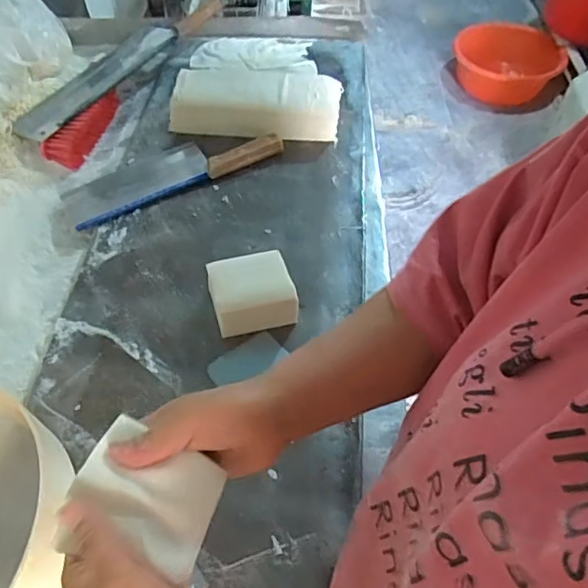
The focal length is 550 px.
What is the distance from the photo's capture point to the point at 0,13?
34.58 inches

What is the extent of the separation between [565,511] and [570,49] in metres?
2.318

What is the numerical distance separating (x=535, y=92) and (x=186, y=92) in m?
1.675

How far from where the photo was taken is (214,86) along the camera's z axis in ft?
2.682

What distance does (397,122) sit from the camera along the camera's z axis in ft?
6.614

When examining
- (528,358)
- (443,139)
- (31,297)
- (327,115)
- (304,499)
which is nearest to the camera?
(528,358)

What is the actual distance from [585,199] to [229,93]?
25.23 inches

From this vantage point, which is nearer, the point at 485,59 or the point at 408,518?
the point at 408,518

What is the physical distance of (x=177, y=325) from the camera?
2.070ft

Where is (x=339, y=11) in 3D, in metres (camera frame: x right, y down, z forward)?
(0.189, -1.214, 2.393)

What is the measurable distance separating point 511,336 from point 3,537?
469 mm

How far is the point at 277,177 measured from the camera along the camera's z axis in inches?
30.64

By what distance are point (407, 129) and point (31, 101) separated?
4.648 feet

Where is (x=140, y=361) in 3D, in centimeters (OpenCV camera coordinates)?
(-17.1, 7.5, 60.2)

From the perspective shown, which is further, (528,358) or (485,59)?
(485,59)

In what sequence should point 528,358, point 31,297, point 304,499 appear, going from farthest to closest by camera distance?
point 31,297 > point 304,499 > point 528,358

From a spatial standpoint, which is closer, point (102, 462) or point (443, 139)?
point (102, 462)

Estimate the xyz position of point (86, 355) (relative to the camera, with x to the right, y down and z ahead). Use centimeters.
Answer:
(-23.5, 6.9, 60.8)

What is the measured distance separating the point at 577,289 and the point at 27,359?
1.888ft

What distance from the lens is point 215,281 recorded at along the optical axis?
0.606m

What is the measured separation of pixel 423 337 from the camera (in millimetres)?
404

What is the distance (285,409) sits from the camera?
1.253ft

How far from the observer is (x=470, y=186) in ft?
5.792
